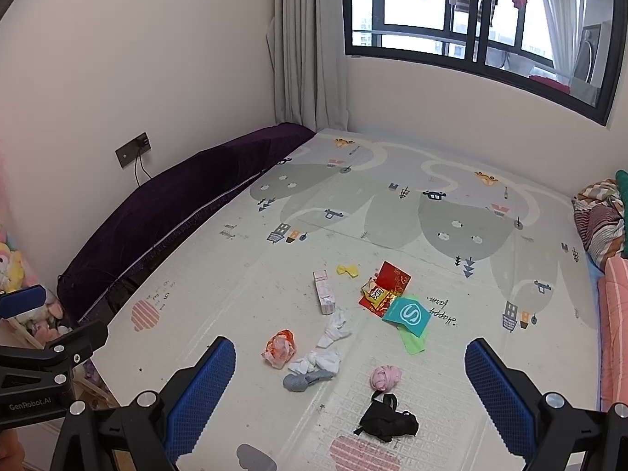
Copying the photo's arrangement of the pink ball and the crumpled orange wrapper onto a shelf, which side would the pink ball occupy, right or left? Right
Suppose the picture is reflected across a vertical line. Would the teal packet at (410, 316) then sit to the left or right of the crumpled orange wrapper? Left
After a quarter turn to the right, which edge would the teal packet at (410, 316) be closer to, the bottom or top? Bottom
